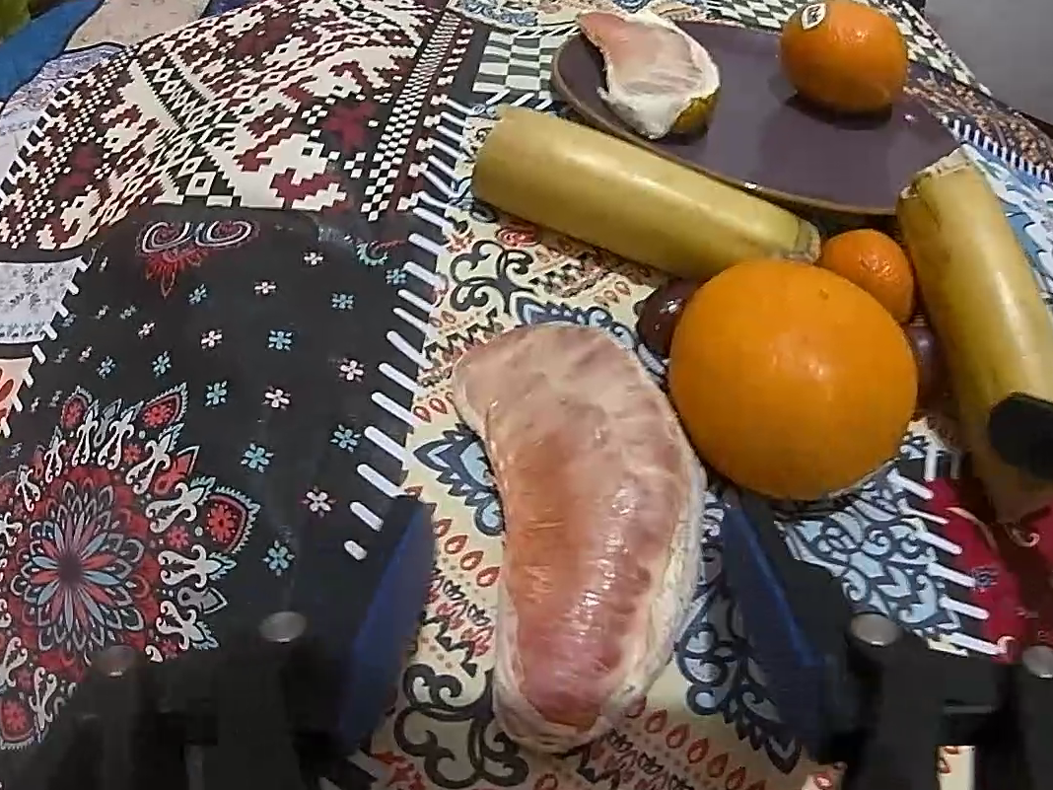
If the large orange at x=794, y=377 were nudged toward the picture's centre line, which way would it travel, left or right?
Left
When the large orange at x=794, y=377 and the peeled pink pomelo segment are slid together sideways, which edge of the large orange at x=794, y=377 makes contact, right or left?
Left
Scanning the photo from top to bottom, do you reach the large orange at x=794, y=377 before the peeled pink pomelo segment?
Yes
